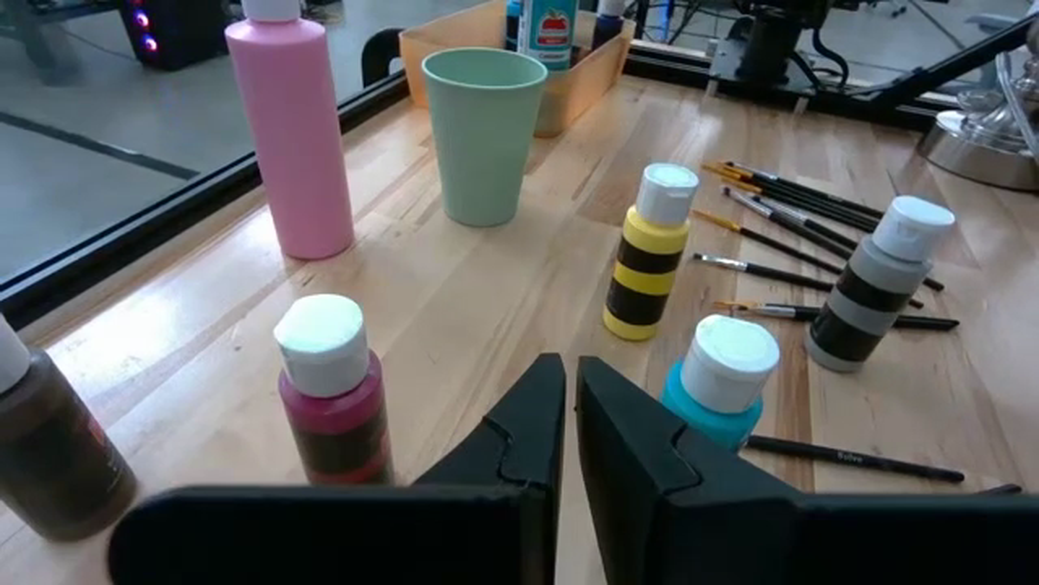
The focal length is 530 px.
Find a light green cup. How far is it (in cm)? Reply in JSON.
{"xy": [471, 114], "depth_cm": 33.0}
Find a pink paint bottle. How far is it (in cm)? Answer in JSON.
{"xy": [276, 41], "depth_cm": 26.4}
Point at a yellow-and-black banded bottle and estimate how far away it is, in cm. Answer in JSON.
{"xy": [655, 234], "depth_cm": 26.9}
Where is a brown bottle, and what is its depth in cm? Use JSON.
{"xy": [67, 476], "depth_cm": 18.9}
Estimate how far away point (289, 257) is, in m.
0.348
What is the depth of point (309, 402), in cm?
17.8
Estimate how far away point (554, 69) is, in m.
0.491
